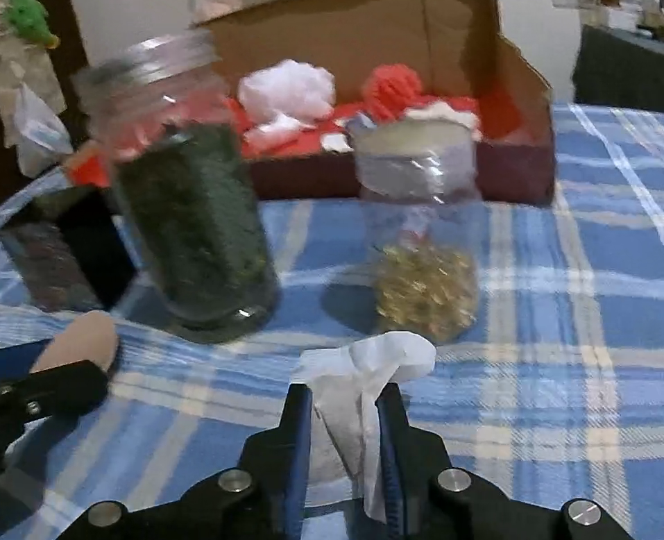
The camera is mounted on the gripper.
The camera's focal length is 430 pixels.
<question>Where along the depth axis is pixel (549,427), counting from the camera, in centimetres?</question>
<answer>12.0 centimetres</answer>
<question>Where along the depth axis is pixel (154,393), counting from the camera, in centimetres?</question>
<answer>16.4 centimetres</answer>
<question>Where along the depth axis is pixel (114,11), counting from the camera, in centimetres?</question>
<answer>130.8 centimetres</answer>
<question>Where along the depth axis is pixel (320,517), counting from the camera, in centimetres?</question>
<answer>11.3 centimetres</answer>
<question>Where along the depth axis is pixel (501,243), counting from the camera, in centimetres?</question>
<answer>20.4 centimetres</answer>
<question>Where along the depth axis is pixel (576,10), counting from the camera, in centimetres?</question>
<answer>97.6 centimetres</answer>
